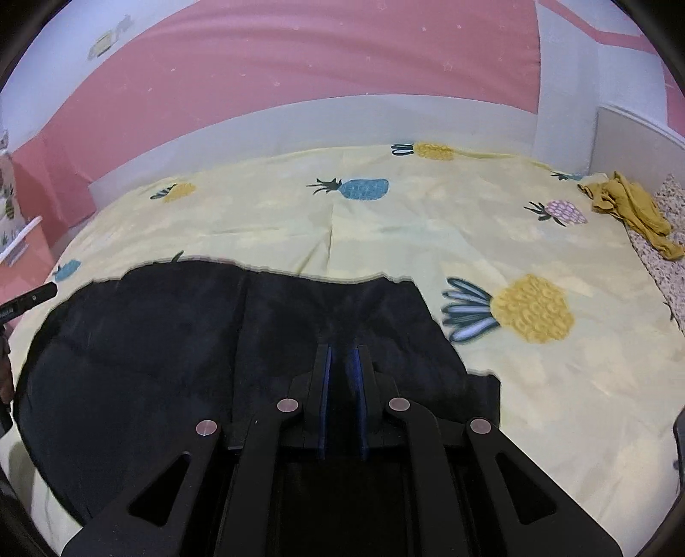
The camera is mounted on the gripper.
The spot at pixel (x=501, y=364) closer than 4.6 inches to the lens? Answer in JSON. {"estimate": false}
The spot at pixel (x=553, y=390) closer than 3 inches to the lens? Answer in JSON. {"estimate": false}
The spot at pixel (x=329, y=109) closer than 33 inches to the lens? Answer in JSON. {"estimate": true}
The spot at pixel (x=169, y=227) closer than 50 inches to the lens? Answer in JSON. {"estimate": true}
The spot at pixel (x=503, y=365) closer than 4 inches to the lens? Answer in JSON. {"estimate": false}
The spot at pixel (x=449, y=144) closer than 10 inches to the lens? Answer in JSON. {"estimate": false}
